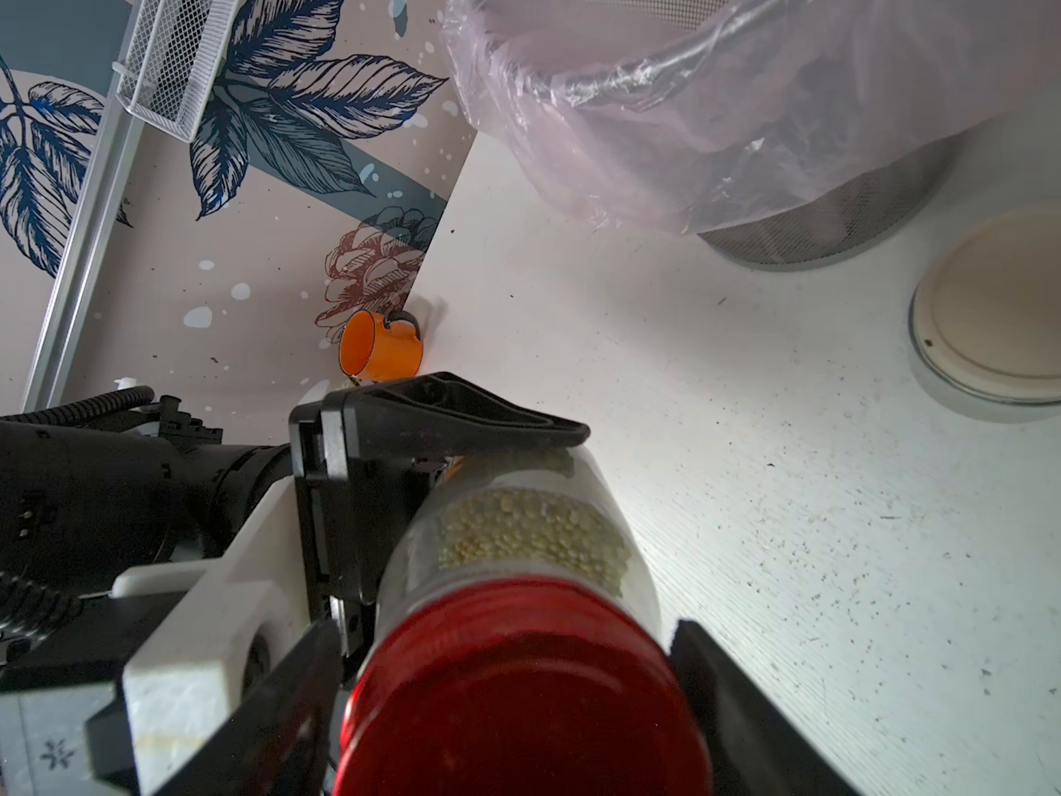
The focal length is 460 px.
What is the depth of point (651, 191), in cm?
22.8
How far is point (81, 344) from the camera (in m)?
0.55
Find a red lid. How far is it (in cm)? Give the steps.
Position in the image: (523, 695)
Opposite edges: (357, 686), (677, 686)
Apparent size = 677 - 357 = 320 px
Real size ≈ 5.2 cm
Distance from the camera = focal length * real size / apparent size = 460 * 5.2 / 320 = 7.5 cm
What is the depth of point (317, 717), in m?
0.09
